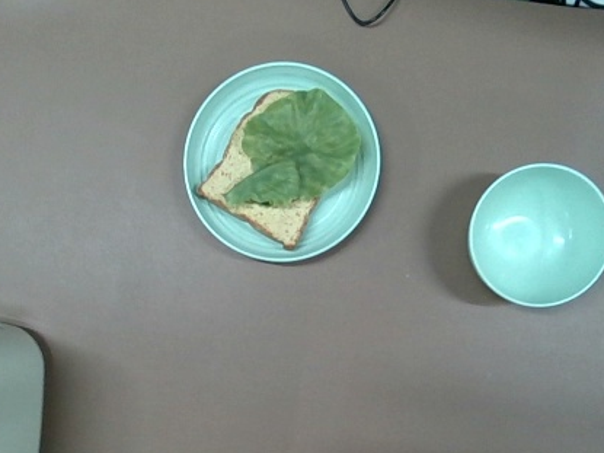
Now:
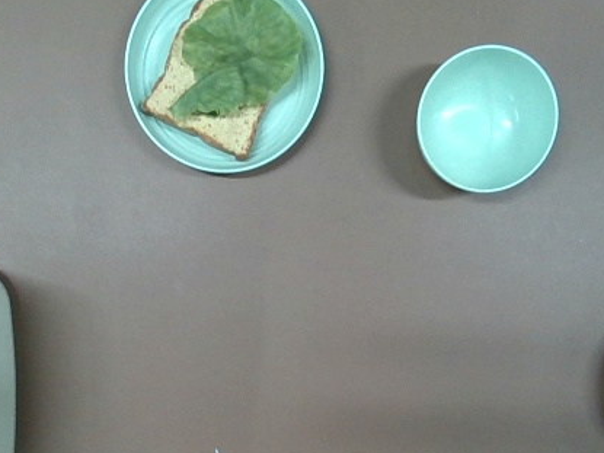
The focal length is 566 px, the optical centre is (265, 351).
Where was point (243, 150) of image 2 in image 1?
[292, 241]
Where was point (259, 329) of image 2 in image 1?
[290, 418]
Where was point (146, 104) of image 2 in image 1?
[201, 188]
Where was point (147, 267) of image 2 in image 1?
[184, 344]
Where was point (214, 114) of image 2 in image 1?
[267, 204]
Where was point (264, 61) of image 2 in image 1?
[321, 158]
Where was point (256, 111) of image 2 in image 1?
[309, 204]
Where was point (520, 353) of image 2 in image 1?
out of view
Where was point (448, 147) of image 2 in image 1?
[498, 256]
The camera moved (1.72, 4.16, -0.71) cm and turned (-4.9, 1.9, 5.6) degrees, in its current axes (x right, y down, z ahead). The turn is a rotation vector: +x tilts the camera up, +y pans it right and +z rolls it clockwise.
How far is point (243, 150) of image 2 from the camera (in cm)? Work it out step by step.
In image 1: (292, 241)
Lens distortion: small
Corrected for the turn = (292, 241) rotated by (4.9, -1.9, -5.6) degrees = (260, 189)
Disparity in y = 189 − 150 = 39 px
Pixels from centre = 189 − 351 = -162 px
Depth = (focal length × move down − pixels from centre × move ahead) / disparity = (566 × 4.16 − (-162) × (-0.71)) / 39 = (2354.56 − 115.02) / 39 = 2239.54 / 39 = 57.4 cm
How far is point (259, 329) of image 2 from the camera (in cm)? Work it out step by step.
In image 1: (290, 418)
Lens distortion: small
Corrected for the turn = (290, 418) rotated by (4.9, -1.9, -5.6) degrees = (275, 367)
Disparity in y = 367 − 329 = 38 px
Pixels from centre = 367 − 351 = 16 px
Depth = (focal length × move down − pixels from centre × move ahead) / disparity = (566 × 4.16 − 16 × (-0.71)) / 38 = (2354.56 − (-11.36)) / 38 = 2365.92 / 38 = 62.3 cm
